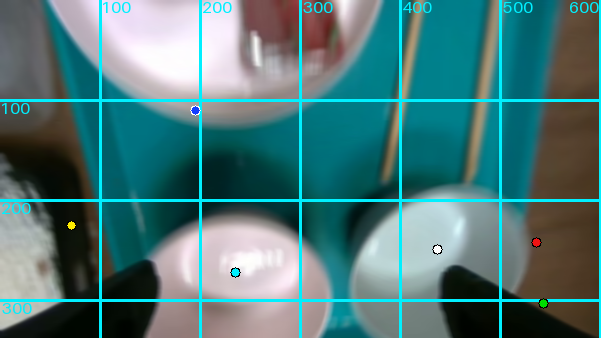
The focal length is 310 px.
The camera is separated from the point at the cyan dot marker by 21.4 cm.
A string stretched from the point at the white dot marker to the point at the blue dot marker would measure 20.2 cm.
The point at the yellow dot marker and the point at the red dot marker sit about 34.9 cm from each other.
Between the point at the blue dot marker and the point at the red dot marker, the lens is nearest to the point at the blue dot marker.
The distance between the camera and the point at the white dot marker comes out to 23.6 cm.
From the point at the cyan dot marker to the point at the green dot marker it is 28.0 cm.
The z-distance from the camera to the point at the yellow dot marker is 18.8 cm.
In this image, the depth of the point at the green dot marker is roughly 27.6 cm.
